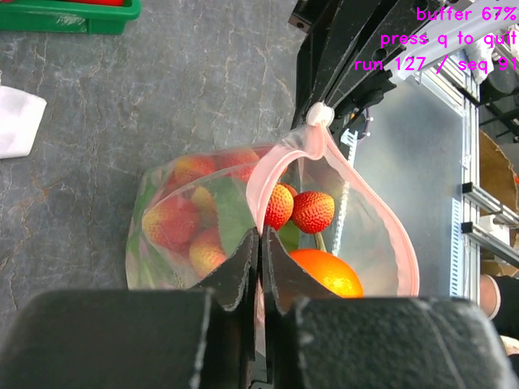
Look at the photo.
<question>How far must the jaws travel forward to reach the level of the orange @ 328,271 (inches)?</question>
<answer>0.7</answer>
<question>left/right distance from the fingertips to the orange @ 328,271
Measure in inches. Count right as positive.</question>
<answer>1.8</answer>
